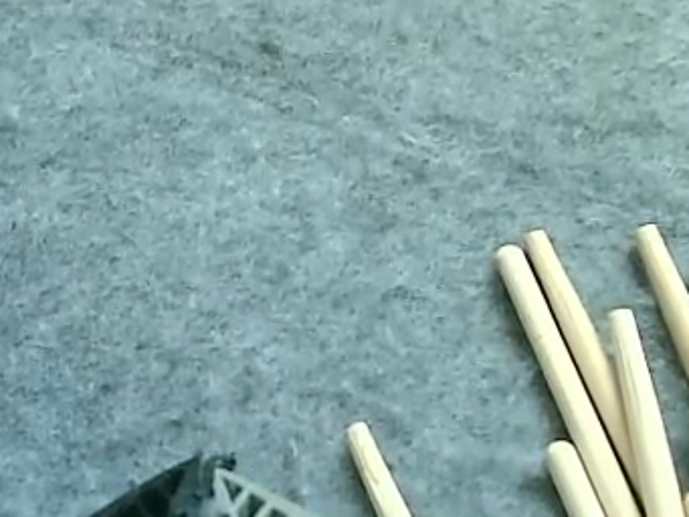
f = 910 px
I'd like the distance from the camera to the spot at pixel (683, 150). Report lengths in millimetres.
Approximately 199 mm.
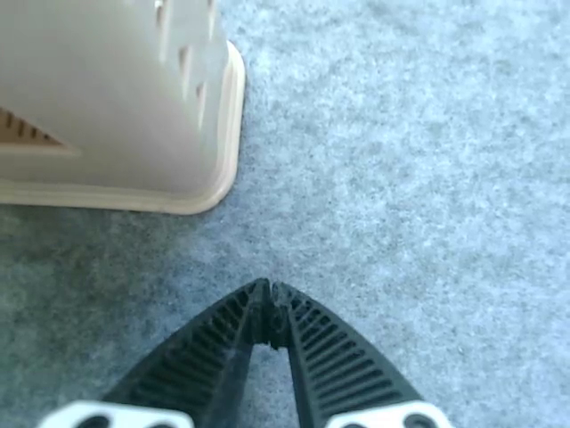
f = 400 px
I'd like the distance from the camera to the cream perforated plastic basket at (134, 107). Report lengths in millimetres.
Approximately 80 mm.
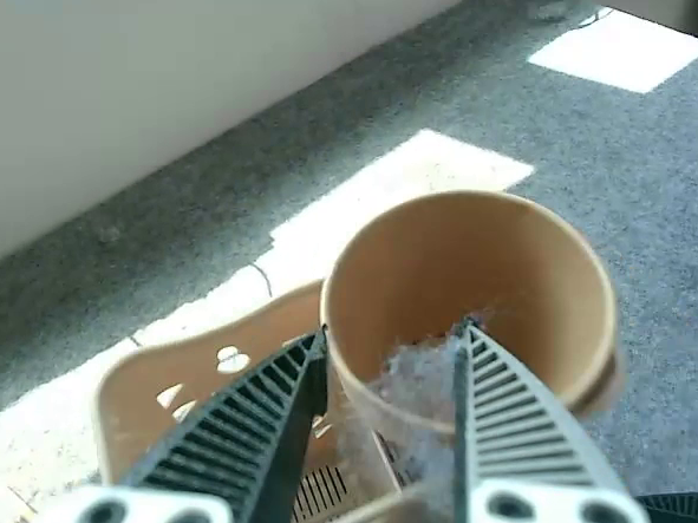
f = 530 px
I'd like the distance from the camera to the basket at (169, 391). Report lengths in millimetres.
Approximately 189 mm.
